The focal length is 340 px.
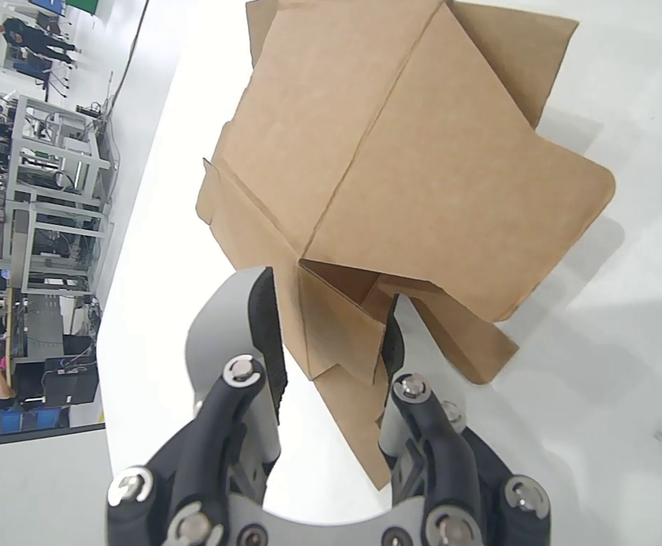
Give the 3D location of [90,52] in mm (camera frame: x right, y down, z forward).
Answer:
(-3538, -3260, 4945)

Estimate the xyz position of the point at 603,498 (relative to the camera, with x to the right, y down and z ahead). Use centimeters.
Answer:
(7.6, 6.2, 8.5)

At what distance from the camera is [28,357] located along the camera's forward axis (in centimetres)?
302.2

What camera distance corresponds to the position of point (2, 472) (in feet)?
1.648

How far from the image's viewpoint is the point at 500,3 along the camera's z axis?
0.421 ft

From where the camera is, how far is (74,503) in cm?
52.1

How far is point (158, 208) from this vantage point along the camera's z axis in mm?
369

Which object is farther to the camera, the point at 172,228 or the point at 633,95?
the point at 172,228

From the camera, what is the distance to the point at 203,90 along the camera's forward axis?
0.314m

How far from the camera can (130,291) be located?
0.423 meters

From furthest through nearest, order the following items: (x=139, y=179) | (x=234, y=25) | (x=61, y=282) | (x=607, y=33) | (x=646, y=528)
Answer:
(x=61, y=282), (x=139, y=179), (x=234, y=25), (x=607, y=33), (x=646, y=528)

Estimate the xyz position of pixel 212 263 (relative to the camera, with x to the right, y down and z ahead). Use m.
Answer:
(-0.095, -0.008, 0.272)

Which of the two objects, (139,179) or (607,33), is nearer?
(607,33)

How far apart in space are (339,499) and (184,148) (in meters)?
0.325

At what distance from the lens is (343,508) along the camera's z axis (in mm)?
152

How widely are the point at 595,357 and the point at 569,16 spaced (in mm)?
108

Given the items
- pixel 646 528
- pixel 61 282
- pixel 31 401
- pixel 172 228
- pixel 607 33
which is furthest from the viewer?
pixel 61 282

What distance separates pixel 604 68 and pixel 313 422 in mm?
182

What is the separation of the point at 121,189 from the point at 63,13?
6225 millimetres

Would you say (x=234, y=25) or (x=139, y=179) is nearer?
(x=234, y=25)

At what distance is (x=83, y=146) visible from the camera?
323.1 centimetres

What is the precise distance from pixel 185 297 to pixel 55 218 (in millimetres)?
4355

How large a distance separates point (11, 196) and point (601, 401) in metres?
4.207
